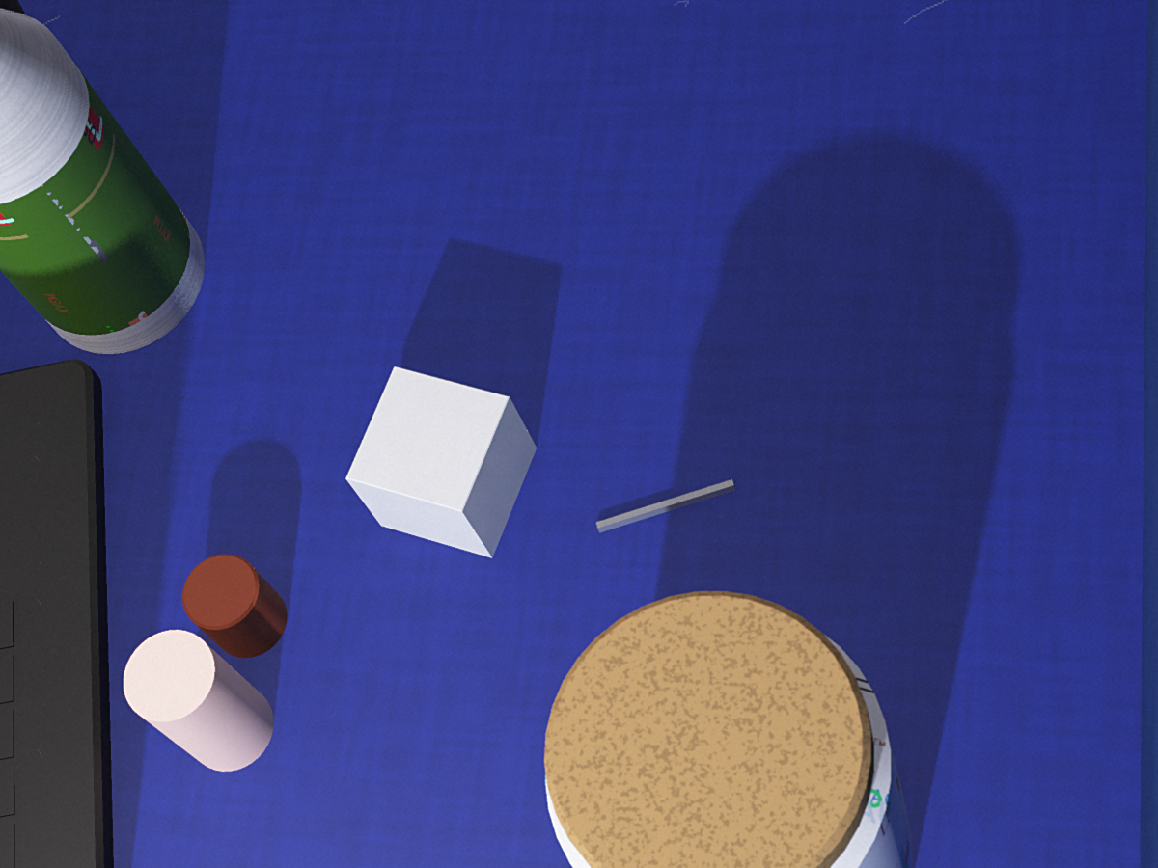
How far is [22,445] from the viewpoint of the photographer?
2.430 feet

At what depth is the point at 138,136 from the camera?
2.626 ft

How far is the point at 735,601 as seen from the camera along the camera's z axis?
1.810ft

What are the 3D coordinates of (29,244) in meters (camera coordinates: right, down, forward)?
(-0.176, -0.061, 0.692)

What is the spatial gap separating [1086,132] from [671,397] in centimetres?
16.6

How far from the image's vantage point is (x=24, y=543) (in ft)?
2.377

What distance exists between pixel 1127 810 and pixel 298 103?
38.7 cm

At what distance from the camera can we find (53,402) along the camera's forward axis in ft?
2.445

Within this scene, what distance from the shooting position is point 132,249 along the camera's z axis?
720 millimetres

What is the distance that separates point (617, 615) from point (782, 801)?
164mm

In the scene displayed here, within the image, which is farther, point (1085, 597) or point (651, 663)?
point (1085, 597)

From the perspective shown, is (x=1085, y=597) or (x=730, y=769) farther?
(x=1085, y=597)

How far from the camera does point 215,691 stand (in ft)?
2.117

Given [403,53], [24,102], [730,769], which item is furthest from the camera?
[403,53]

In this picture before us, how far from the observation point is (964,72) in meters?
0.741

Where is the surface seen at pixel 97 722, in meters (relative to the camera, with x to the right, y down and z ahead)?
(-0.155, 0.093, 0.693)

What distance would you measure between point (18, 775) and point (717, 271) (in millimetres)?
282
